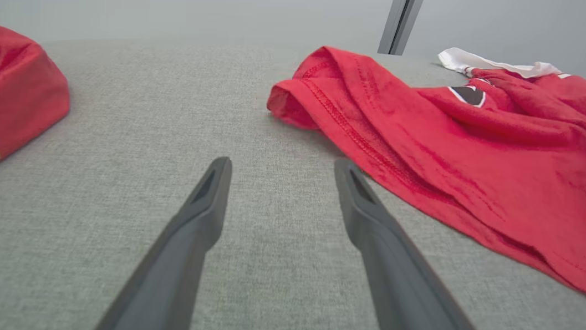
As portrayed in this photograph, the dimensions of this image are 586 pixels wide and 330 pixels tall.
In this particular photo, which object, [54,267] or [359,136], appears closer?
[54,267]

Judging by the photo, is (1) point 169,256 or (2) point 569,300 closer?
(1) point 169,256

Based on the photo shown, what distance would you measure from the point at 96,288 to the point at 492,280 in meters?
0.197

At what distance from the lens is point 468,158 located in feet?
0.618

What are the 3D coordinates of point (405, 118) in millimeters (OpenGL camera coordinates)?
(82, 34, -197)

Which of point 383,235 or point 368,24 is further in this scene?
point 368,24

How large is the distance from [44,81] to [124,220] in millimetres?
133

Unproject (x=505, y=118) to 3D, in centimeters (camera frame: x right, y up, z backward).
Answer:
(15.9, 3.4, -19.7)

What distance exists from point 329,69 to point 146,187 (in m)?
0.146

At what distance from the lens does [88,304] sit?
122mm

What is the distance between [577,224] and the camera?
16.2 cm

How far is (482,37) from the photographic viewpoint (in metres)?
0.627

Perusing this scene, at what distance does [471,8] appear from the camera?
583 millimetres

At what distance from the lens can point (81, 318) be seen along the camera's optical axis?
0.118m

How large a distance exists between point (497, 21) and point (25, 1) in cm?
111.3

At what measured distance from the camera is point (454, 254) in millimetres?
151

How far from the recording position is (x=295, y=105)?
0.201 metres
